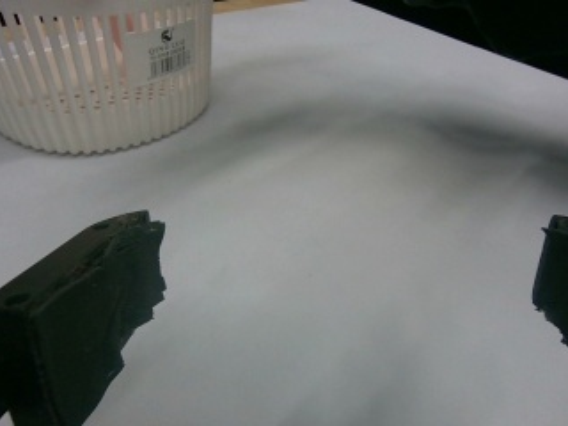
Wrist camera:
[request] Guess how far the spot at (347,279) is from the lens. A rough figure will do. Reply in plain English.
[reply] Close to 0.20 m.
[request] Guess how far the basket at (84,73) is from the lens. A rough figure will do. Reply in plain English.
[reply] Close to 0.21 m.
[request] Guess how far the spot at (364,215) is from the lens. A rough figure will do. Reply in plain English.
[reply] Close to 0.23 m.
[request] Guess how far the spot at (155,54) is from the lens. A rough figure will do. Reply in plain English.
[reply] Close to 0.23 m.
